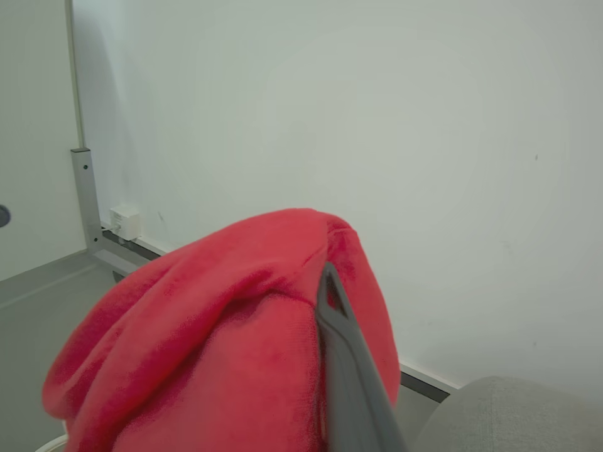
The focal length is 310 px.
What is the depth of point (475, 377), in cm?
69.7
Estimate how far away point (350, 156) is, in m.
0.638
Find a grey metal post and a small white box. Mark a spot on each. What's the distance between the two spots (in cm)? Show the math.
Grey metal post: at (80, 188), depth ≈ 81.0 cm
Small white box: at (125, 223), depth ≈ 97.2 cm
Difference in the image plane ≈ 8.5 cm
Depth difference = 97.2 - 81.0 = 16.2 cm
Distance = √(difference in the image plane² + depth difference²) = √(8.5² + 16.2²) = 18.3 cm
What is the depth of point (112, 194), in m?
1.022
